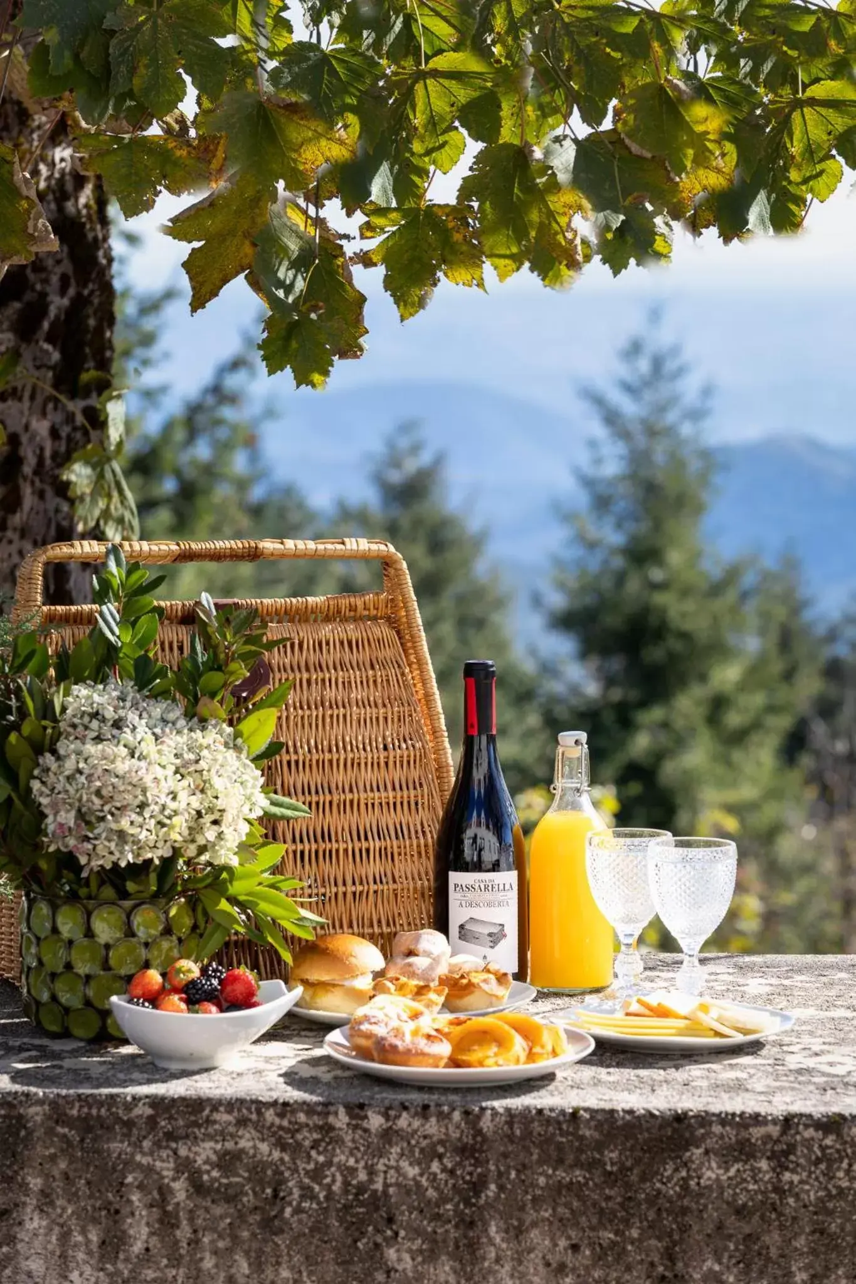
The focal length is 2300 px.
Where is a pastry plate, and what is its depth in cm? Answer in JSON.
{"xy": [452, 1073], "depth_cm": 187.3}
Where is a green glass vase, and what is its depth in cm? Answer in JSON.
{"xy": [95, 957], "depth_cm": 203.2}
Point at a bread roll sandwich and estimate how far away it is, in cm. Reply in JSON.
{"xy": [335, 973], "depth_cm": 210.3}
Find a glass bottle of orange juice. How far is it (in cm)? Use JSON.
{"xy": [567, 883], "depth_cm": 222.6}
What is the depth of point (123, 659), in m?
2.116
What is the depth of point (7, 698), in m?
2.113
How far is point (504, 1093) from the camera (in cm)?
187.3
